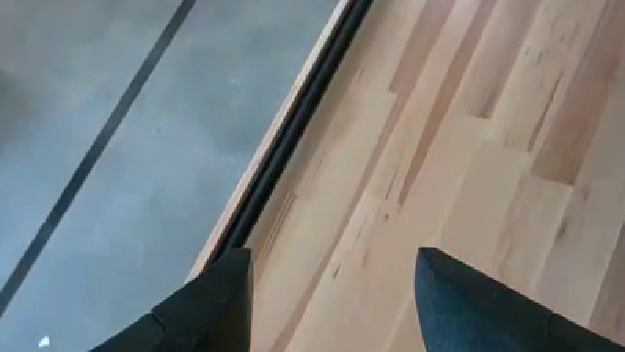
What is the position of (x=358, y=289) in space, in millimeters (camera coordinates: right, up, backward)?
(43, -108, -483)

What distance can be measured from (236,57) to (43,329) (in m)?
1.18

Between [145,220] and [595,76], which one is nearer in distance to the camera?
[595,76]

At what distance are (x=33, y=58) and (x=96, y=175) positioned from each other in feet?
2.89

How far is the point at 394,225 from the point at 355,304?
0.09m

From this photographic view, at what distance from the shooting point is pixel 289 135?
1.879 feet

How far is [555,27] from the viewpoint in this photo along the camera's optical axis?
0.53 m

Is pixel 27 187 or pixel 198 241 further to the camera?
pixel 27 187

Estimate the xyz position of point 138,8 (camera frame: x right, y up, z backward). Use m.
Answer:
(-0.778, 0.747, -2.253)

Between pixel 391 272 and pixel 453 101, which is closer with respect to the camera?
pixel 391 272

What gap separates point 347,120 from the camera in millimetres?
567

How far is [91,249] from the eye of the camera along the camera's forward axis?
1767 millimetres

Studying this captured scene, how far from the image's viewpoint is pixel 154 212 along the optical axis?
173.5 cm

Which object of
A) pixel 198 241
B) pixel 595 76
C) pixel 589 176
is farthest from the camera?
pixel 198 241

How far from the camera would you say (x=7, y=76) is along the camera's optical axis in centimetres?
239.5

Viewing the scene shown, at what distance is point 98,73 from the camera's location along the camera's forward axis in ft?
7.10

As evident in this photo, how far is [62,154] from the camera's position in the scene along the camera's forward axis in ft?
6.65

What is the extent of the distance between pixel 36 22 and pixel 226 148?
1.48 m

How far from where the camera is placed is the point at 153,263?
1650mm

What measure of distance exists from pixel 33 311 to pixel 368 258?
5.481ft

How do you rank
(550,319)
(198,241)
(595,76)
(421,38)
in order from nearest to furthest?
(550,319) → (595,76) → (421,38) → (198,241)

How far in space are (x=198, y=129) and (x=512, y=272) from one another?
1520mm

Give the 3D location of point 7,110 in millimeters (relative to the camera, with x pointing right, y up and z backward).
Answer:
(-1408, 300, -2283)
